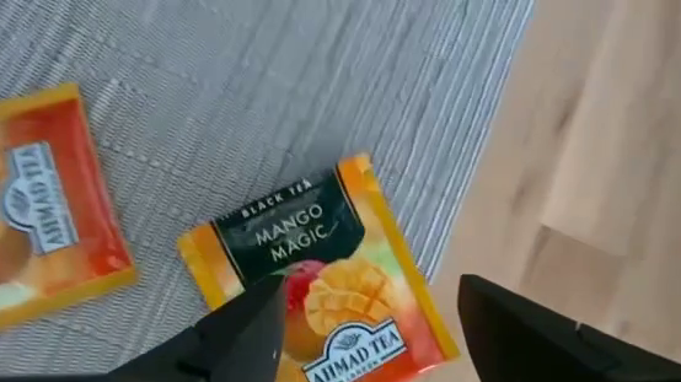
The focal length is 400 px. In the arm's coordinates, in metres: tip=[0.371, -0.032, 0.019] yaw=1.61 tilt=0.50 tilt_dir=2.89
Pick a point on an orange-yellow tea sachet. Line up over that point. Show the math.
Orange-yellow tea sachet: at (314, 237)
Where the gripper would land: (363, 286)
Error right in the image ≈ -0.016 m
Error up in the image ≈ 0.016 m
Image right, in the arm's axes = (cos(yaw), sin(yaw)) = (cos(1.61), sin(1.61)) = (-0.039, 0.999)
Image up, in the arm's axes = (-sin(yaw), cos(yaw)) = (-0.999, -0.039)
Move = error right * image right + error up * image up = -0.016 * (-0.039, 0.999) + 0.016 * (-0.999, -0.039) = (-0.015, -0.017) m
Goal = tip + move = (0.371, -0.032) + (-0.015, -0.017) = (0.356, -0.049) m
Length of the move = sqrt((-0.015)^2 + (-0.017)^2) = 0.023 m
Lined up before moving (within 0.02 m)? 0.023 >= 0.02, so no
